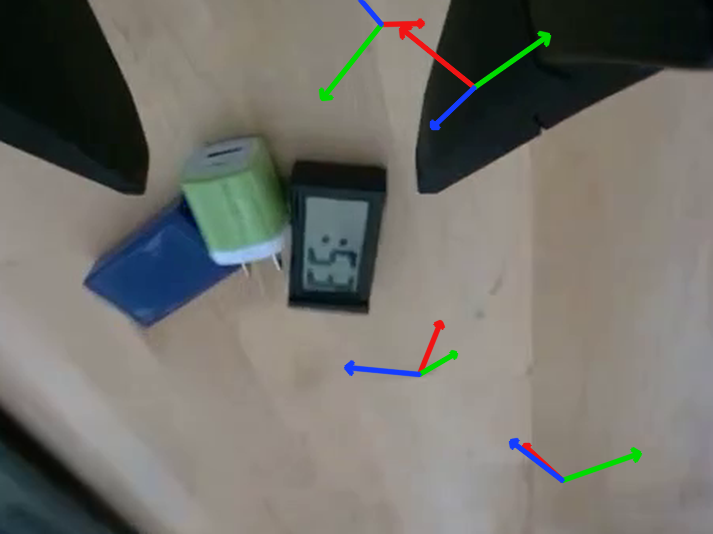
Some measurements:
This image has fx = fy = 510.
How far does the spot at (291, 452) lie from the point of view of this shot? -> Depth: 31.9 cm.
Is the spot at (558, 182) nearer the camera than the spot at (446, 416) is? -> yes
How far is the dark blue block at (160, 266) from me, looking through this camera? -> Maybe 19.9 cm.
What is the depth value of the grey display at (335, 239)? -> The depth is 19.3 cm.
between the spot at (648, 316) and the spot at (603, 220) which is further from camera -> The spot at (648, 316) sits farther back.
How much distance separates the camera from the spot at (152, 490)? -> 35.8 cm from the camera.
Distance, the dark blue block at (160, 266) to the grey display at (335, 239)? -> I get 7.0 cm.
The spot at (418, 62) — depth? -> Around 16.2 cm.
